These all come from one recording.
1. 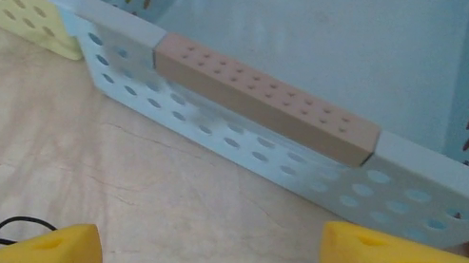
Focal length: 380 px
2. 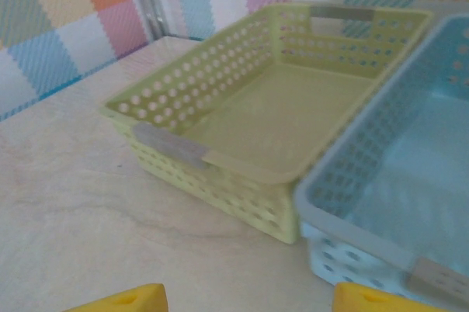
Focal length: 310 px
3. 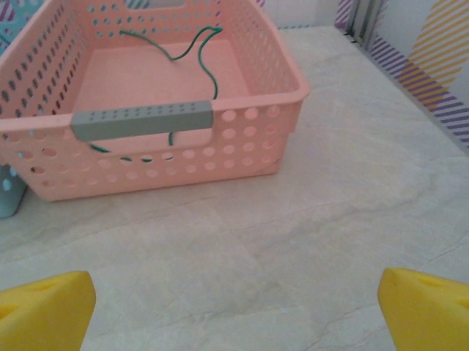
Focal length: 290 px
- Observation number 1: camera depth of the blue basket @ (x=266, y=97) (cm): 12
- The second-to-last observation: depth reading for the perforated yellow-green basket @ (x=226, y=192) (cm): 24
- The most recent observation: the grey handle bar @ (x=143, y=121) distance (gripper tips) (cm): 11
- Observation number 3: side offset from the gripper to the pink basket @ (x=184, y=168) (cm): 4 left
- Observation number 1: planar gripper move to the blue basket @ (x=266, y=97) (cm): 2 right and 2 up
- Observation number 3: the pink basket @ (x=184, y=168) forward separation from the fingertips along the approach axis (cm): 13
